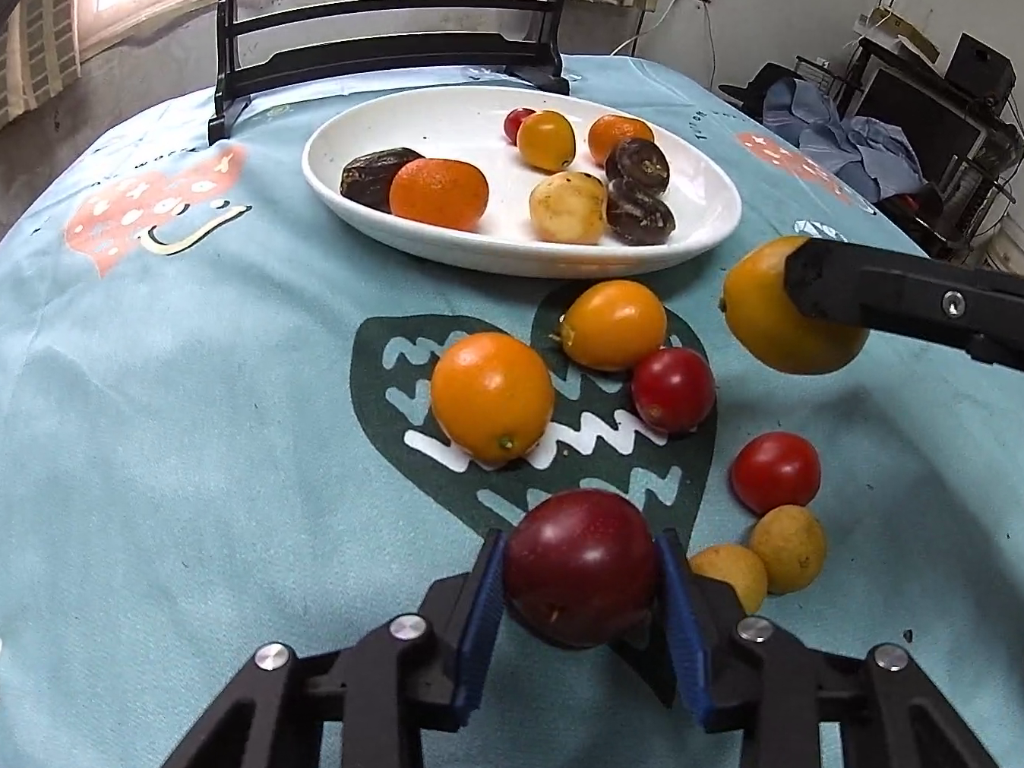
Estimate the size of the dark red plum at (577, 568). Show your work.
Real span ≈ 3.7 cm
Endpoints: (504, 568), (658, 568)
Span in pixels = 658 - 504 = 154 px
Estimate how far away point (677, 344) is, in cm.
19.9
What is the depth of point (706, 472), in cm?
16.3
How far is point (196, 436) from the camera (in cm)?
12.2
